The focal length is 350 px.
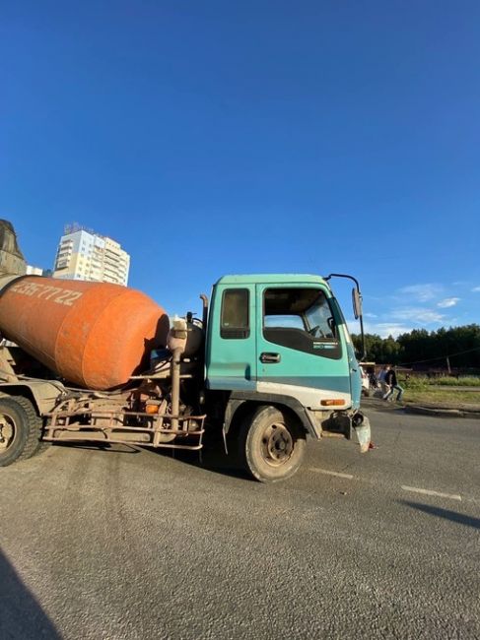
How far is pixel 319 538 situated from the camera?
323 cm

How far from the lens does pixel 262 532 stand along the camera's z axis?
132 inches

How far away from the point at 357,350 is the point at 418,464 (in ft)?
6.96

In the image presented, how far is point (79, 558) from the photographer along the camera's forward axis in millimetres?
2867

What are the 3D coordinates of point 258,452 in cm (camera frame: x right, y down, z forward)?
(24, 168, 448)

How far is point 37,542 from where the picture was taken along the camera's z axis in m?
3.10

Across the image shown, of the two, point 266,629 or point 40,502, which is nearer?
point 266,629

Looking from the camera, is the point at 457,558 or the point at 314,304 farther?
the point at 314,304

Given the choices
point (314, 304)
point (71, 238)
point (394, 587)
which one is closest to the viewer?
point (394, 587)

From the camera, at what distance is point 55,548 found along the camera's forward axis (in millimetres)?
3004

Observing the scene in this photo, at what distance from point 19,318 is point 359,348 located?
219 inches

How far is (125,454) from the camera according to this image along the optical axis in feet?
18.9

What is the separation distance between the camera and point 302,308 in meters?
5.18

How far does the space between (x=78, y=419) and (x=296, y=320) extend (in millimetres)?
3604

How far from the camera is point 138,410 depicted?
5.24 meters

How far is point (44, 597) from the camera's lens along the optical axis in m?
2.41

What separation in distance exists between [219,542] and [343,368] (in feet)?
8.01

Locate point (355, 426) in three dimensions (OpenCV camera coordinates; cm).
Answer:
(150, 139, 458)

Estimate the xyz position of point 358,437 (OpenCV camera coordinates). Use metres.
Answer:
(1.53, 1.53, 4.57)

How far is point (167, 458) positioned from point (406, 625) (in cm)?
410

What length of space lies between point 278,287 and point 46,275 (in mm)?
5128

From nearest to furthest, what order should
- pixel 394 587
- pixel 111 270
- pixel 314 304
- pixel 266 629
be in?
pixel 266 629
pixel 394 587
pixel 314 304
pixel 111 270
